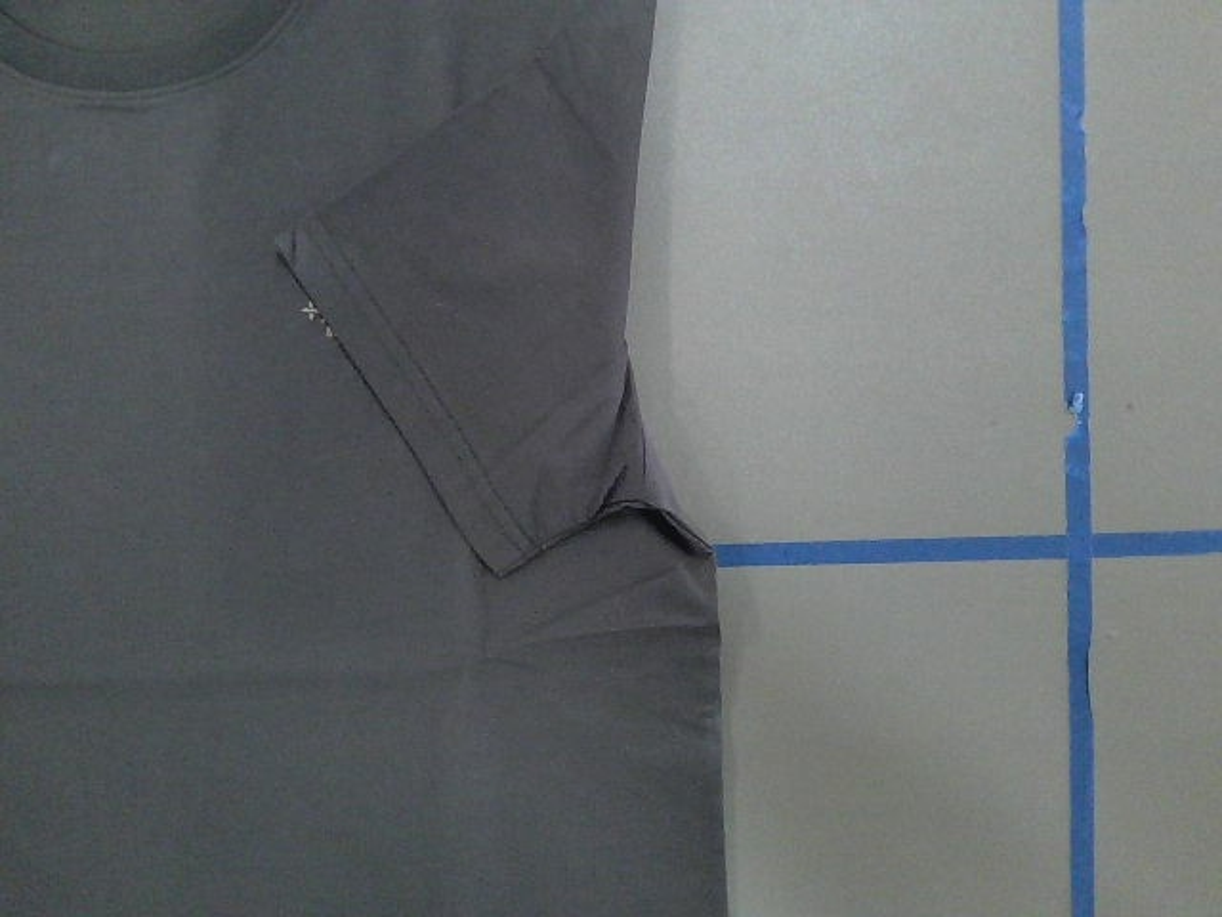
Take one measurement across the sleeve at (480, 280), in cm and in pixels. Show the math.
True size: about 19.9 cm
Edges: (462, 105), (511, 570)
Apparent size = sqrt((511 - 462)^2 + (570 - 105)^2) = 468 px
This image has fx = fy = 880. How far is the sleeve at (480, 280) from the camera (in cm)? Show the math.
Depth = focal length * true size / apparent size = 880 * 19.9 / 468 = 37.4 cm
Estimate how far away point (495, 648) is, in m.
0.38
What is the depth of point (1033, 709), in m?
0.37
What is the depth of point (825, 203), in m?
0.37
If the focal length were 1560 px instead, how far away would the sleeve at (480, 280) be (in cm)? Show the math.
Depth = focal length * true size / apparent size = 1560 * 19.9 / 468 = 66.3 cm
